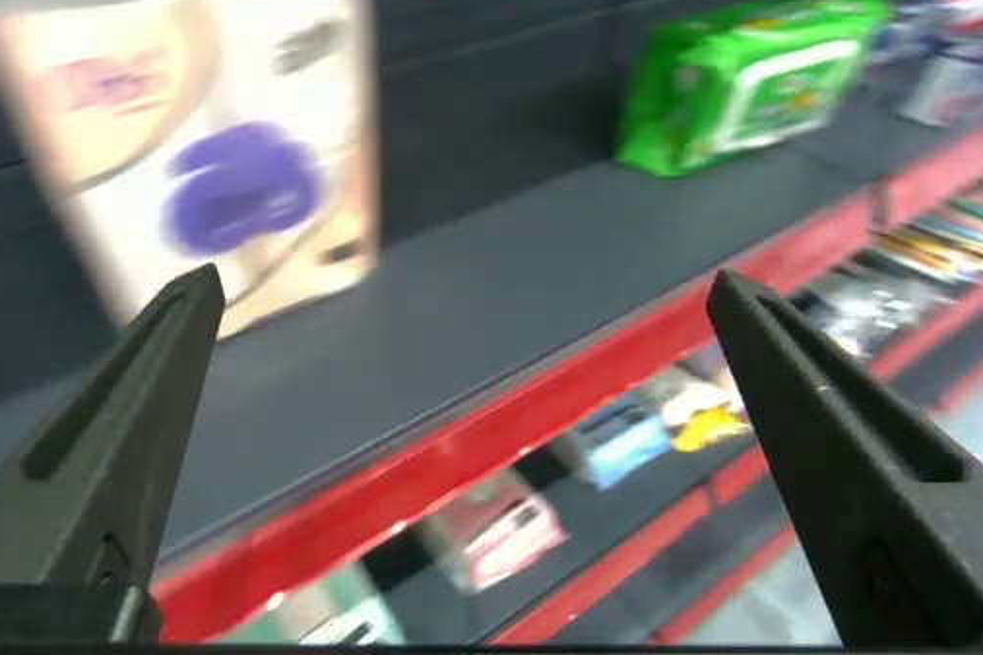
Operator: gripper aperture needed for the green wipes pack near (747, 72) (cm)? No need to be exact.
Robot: 11 centimeters
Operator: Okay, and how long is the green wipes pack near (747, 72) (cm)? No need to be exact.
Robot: 20 centimeters
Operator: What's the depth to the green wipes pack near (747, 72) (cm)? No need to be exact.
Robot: 44 centimeters
